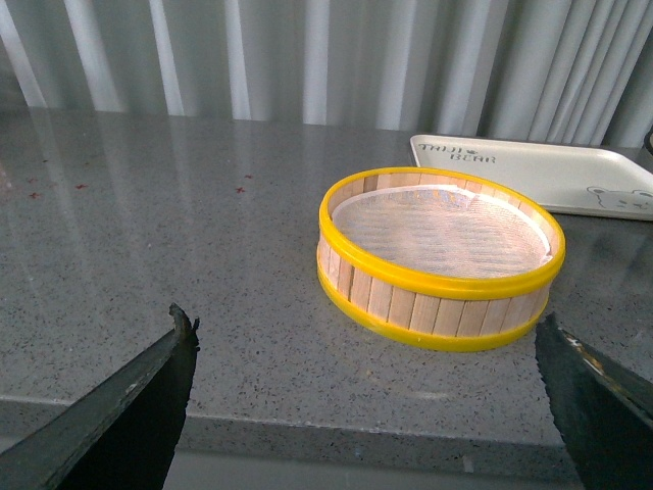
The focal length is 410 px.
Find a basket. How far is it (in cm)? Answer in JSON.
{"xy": [476, 310], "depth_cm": 29.5}
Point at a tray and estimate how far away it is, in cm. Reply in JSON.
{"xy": [617, 184], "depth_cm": 64.0}
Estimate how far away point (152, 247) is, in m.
0.418
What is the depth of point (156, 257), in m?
0.403
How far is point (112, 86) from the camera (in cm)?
79.9
